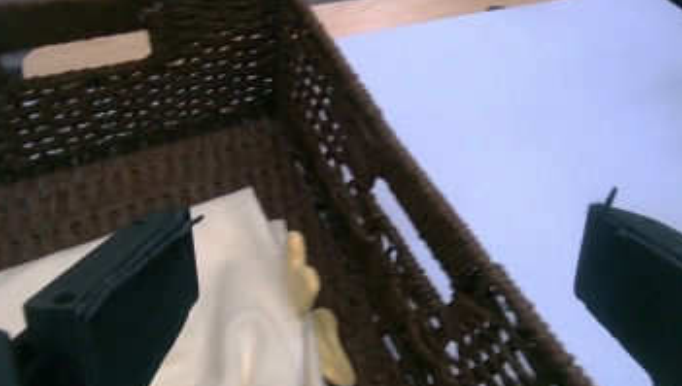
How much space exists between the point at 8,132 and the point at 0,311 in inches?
4.95

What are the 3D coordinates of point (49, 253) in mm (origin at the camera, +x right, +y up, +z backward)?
(-182, -38, -261)

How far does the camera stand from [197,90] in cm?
31.2

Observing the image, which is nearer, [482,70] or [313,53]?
[313,53]

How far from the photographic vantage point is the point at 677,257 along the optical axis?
64 mm

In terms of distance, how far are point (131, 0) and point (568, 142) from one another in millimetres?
371

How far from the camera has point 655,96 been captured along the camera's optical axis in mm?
457

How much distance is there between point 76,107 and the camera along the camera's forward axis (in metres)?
0.28

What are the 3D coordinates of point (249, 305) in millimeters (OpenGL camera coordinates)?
(-46, -57, -212)

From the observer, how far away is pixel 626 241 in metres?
0.07

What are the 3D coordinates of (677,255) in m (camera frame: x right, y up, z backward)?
(0.052, -0.010, -0.064)

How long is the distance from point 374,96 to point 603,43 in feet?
1.05

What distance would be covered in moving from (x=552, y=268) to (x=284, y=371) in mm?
215

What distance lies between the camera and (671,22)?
566mm

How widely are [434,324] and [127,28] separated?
0.803 ft

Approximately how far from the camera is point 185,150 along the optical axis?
31.9 cm

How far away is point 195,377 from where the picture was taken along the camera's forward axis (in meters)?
0.20

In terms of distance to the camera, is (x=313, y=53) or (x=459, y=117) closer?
(x=313, y=53)

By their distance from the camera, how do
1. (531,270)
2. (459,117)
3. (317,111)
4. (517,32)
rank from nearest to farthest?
(317,111), (531,270), (459,117), (517,32)

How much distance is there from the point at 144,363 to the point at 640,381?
0.31 meters

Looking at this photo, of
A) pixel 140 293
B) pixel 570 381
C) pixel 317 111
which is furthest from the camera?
pixel 317 111

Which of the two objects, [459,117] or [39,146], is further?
[459,117]

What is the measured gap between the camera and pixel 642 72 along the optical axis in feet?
1.58
